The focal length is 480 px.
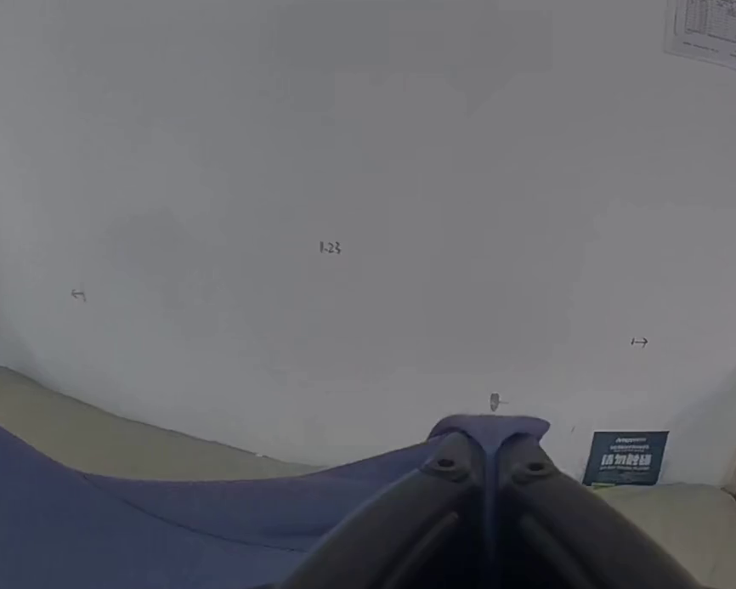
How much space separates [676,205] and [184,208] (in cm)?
93.9

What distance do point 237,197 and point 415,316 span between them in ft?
1.31

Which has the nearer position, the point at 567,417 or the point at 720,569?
the point at 720,569

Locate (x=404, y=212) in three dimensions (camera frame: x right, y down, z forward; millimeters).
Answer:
(61, -143, 835)

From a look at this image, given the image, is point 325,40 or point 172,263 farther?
point 172,263

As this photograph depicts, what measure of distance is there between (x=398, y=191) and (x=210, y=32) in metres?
0.47

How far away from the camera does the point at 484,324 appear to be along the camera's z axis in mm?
874

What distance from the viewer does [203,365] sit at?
1030mm

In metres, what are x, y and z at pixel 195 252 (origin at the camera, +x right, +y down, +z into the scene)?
(-0.349, -0.076, 0.947)

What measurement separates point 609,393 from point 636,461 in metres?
0.20

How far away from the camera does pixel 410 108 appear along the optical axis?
77.5 centimetres

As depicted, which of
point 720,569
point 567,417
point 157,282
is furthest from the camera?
point 157,282

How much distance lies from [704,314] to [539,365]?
1.148 feet

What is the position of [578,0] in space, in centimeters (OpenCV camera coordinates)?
(33.2, -49.5, 65.1)

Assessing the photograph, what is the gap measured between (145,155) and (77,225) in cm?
26.5

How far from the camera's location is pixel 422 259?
0.86 m

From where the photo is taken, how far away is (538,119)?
735mm

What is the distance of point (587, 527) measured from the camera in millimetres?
68

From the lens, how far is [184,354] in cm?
103.3

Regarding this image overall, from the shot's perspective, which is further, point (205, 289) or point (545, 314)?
point (205, 289)

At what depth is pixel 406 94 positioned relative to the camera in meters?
0.77

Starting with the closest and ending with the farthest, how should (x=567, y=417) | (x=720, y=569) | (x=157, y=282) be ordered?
(x=720, y=569), (x=567, y=417), (x=157, y=282)

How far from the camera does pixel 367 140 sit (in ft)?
2.65
